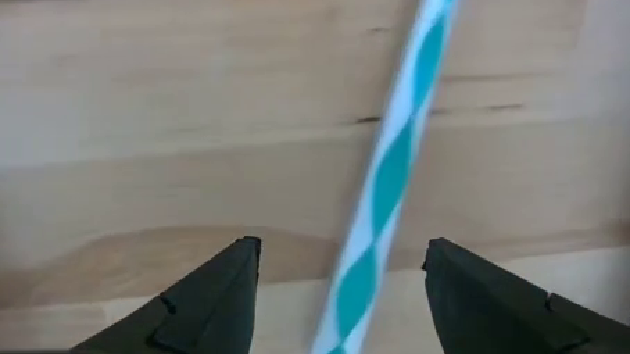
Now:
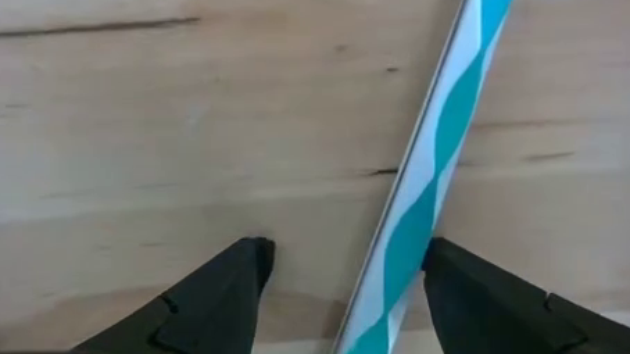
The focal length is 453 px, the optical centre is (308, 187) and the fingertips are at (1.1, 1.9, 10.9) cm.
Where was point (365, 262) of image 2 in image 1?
[354, 209]
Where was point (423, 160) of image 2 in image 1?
[398, 113]
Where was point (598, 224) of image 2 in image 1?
[550, 169]
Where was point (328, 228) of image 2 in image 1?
[322, 173]
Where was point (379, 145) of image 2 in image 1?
[365, 94]
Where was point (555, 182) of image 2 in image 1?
[511, 130]
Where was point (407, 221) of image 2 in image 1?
[386, 168]
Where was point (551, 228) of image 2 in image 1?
[510, 172]
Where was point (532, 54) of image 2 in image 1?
[485, 19]
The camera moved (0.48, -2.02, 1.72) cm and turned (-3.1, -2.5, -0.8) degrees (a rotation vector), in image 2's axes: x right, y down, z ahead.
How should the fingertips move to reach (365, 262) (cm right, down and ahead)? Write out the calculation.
Match in image 1: (354, 209)
Lens distortion: small
Corrected for the turn = (354, 209) rotated by (3.1, 2.5, 0.8) degrees = (374, 185)
Shift in y = 185 − 262 = -77 px
Pixels from centre = 185 − 187 = -2 px
Depth = (focal length × move down − pixels from centre × move ahead) / shift = (453 × (-2.02) − (-2) × 1.72) / (-77) = (-915.06 − (-3.44)) / (-77) = -911.62 / (-77) = 11.8 cm
Right of the camera = (x − centre x) × depth / focal length = (365 − 308) × 11.8 / 453 = 1.5 cm
Down from the camera = (y − centre y) × depth / focal length = (262 − 187) × 11.8 / 453 = 2.0 cm
From the fingertips = (right, down, depth) − fingertips = (1.5, 2.0, 11.8) − (1.1, 1.9, 10.9) = (0.4, 0.1, 0.9) cm
Between the fingers? maybe
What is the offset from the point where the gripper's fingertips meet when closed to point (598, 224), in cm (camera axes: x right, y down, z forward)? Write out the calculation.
Match in image 1: (550, 169)
Lens distortion: small
Corrected for the turn = (550, 169) rotated by (3.1, 2.5, 0.8) degrees = (577, 147)
Shift in y = 147 − 224 = -77 px
Pixels from centre = 147 − 187 = -40 px
Depth = (focal length × move down − pixels from centre × move ahead) / shift = (453 × (-2.02) − (-40) × 1.72) / (-77) = (-915.06 − (-68.8)) / (-77) = -846.26 / (-77) = 11.0 cm
Right of the camera = (x − centre x) × depth / focal length = (598 − 308) × 11.0 / 453 = 7.0 cm
Down from the camera = (y − centre y) × depth / focal length = (224 − 187) × 11.0 / 453 = 0.9 cm
From the fingertips = (right, down, depth) − fingertips = (7.0, 0.9, 11.0) − (1.1, 1.9, 10.9) = (5.9, -1.0, 0.1) cm
Between the fingers? no
